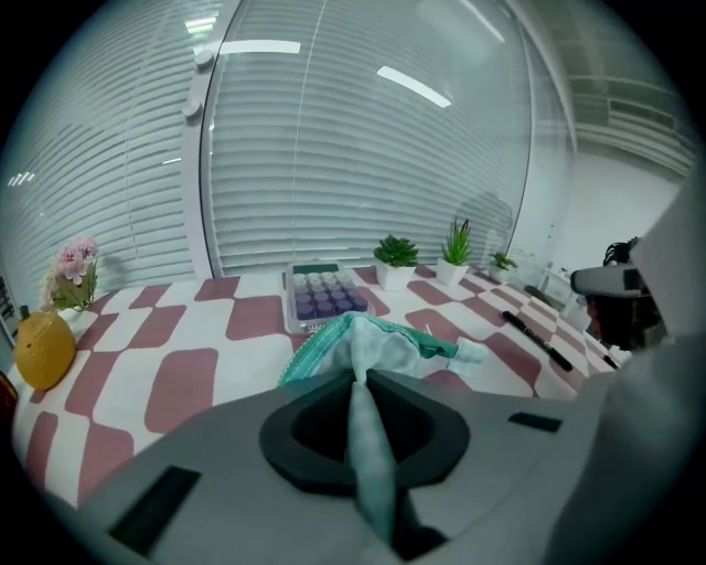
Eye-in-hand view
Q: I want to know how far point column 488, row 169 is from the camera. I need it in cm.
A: Roughly 39.0 centimetres from the viewpoint.
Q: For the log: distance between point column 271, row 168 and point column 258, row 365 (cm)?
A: Looks like 28.8 centimetres.
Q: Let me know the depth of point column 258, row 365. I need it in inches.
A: Roughly 4.9 inches.
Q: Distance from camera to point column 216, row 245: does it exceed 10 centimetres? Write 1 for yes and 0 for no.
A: 1
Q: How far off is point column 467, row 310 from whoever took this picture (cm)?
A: 24.3 centimetres or so.
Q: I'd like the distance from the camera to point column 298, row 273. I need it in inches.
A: Around 9.2 inches.
